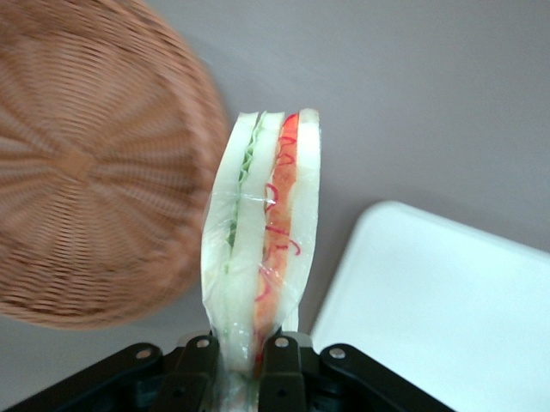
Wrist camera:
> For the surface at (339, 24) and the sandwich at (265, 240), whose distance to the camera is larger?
surface at (339, 24)
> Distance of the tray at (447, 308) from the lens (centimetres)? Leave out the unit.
35.5
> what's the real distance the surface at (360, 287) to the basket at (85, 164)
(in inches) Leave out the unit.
11.6
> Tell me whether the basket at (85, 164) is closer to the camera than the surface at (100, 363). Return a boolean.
False
